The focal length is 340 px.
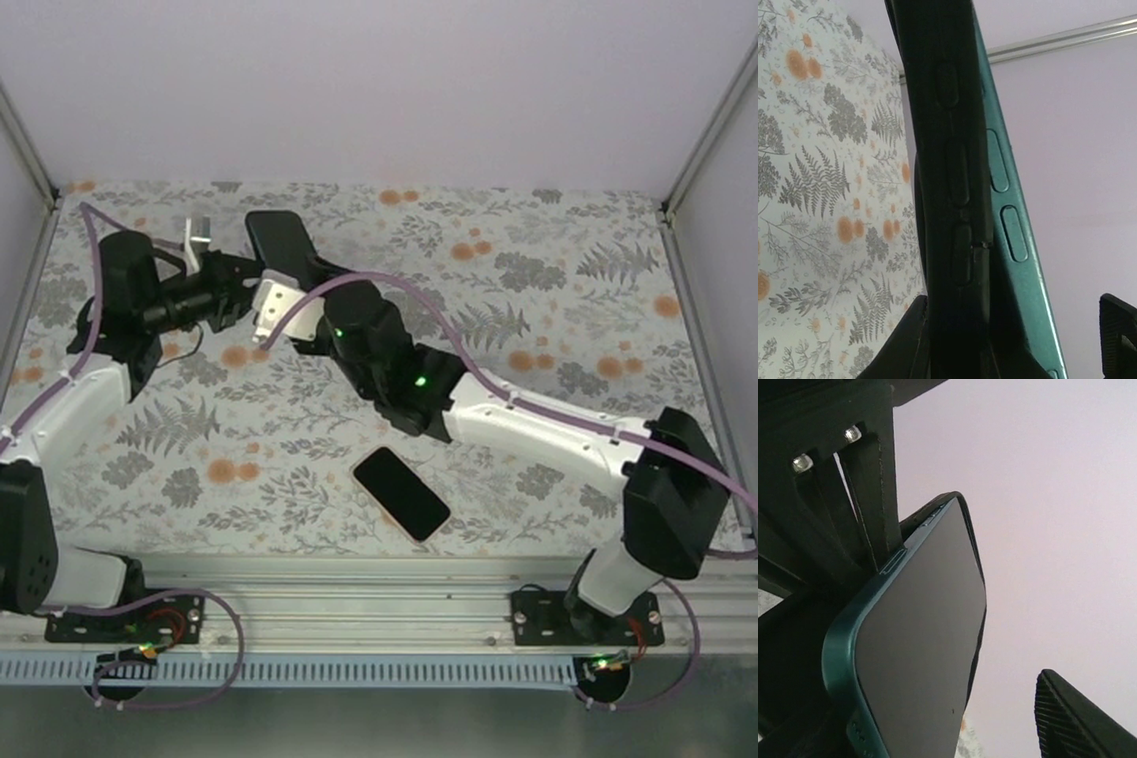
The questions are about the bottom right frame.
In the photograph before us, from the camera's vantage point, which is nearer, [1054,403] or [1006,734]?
[1054,403]

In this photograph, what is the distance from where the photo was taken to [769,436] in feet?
0.228

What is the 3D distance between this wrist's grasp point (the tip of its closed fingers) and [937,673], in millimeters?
16

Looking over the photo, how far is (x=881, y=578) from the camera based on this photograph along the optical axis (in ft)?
0.306

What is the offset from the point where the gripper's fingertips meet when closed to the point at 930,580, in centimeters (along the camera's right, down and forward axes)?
(-0.7, -3.0, 2.4)

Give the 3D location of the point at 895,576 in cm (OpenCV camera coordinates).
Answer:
(-1.4, 0.2, 9.3)

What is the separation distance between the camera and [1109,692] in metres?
0.486

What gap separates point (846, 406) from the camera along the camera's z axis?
9.0 cm

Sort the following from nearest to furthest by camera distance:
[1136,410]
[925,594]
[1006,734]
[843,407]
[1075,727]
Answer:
[1075,727] < [843,407] < [925,594] < [1136,410] < [1006,734]

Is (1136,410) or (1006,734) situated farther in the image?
(1006,734)

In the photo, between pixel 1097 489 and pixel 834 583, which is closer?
pixel 834 583

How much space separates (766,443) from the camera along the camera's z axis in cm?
6.9

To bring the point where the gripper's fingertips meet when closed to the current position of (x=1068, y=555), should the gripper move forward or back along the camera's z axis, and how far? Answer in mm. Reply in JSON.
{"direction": "forward", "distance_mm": 395}

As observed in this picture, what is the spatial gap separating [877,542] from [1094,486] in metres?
0.428

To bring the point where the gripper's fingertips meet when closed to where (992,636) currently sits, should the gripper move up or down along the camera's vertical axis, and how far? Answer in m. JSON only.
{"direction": "down", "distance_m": 0.077}

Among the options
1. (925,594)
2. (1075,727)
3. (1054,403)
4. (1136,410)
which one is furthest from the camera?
(1054,403)

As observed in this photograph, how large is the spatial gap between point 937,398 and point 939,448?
8.0 cm

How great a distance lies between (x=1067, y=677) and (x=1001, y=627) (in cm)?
12.3

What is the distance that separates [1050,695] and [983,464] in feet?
1.604

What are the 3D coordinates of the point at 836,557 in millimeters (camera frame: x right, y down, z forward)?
(-30, -3, 91)

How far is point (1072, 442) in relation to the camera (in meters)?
0.468

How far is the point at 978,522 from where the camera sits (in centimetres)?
54.7

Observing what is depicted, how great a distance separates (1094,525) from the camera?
18.47 inches

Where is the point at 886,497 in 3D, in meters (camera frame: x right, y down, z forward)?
(-0.020, -0.023, 0.111)

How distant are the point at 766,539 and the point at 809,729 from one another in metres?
0.043

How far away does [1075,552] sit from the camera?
485 millimetres
